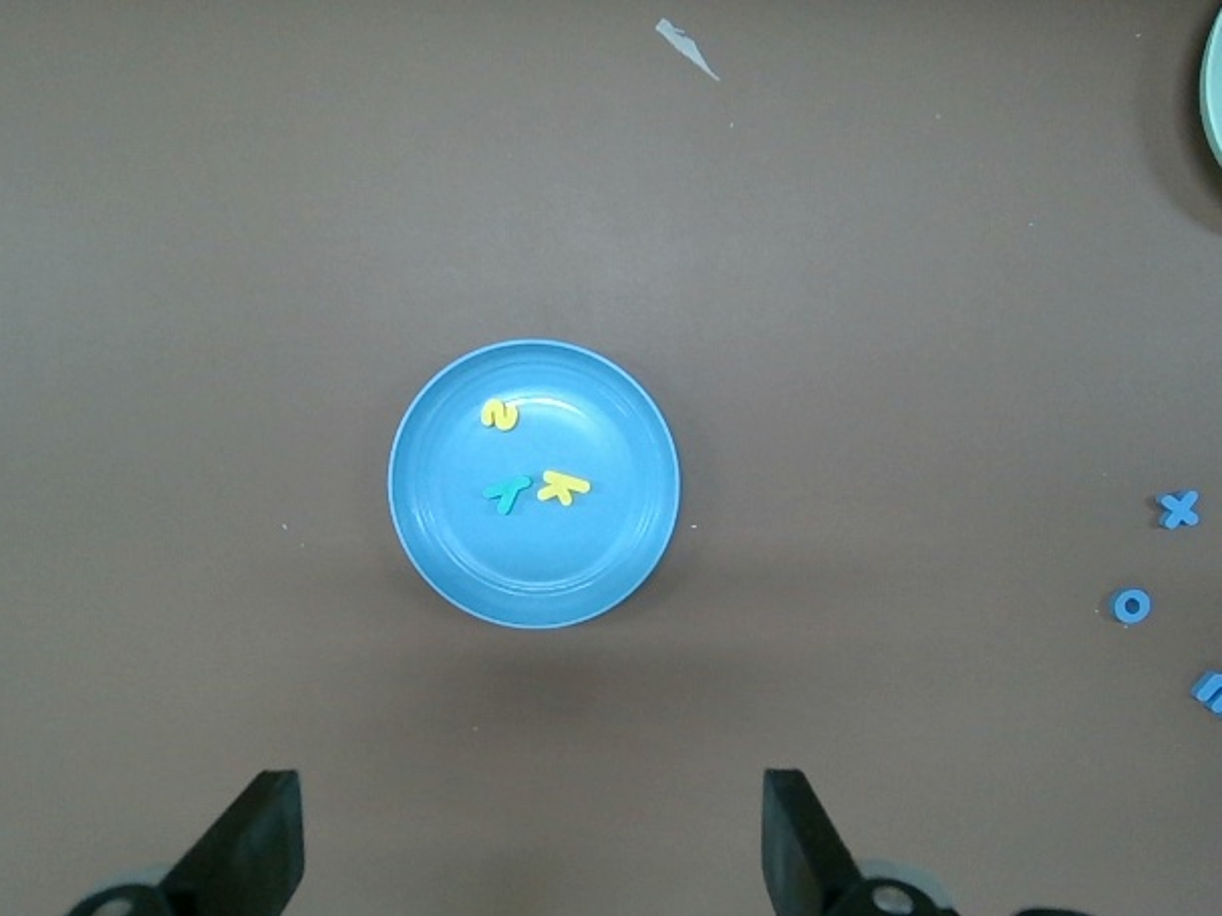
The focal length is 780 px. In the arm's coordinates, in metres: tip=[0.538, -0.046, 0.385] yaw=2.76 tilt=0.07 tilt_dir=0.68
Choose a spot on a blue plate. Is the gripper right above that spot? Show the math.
Blue plate: at (534, 472)
Spot straight below the gripper: (589, 496)
Gap right in the image ≈ -0.038 m
Gap up in the image ≈ 0.018 m
Image right, in the arm's axes = (cos(yaw), sin(yaw)) = (cos(2.76), sin(2.76)) = (-0.928, 0.372)
Image up, in the arm's axes = (-sin(yaw), cos(yaw)) = (-0.372, -0.928)
Move = gap right · image right + gap up · image up = -0.038 · (-0.928, 0.372) + 0.018 · (-0.372, -0.928) = (0.029, -0.031) m
Goal = tip + move = (0.538, -0.046) + (0.029, -0.031) = (0.567, -0.077) m
Distance to move = √(0.029² + (-0.031)²) = 0.042 m
Lined up (within 0.02 m)? 0.042 ≥ 0.02, so no
